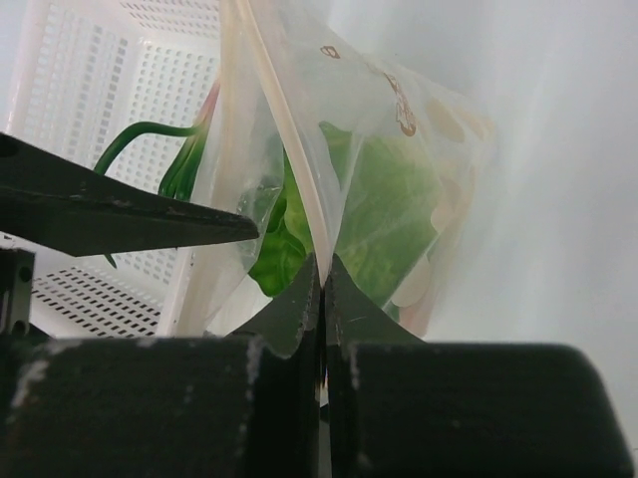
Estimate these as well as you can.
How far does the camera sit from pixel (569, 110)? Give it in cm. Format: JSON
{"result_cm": 31.6}

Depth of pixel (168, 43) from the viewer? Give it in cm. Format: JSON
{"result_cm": 41.9}

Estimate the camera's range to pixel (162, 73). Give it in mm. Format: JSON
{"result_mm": 429}

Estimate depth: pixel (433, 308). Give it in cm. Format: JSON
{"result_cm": 34.3}

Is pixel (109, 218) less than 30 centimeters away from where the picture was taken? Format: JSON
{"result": true}

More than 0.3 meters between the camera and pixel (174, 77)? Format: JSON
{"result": true}

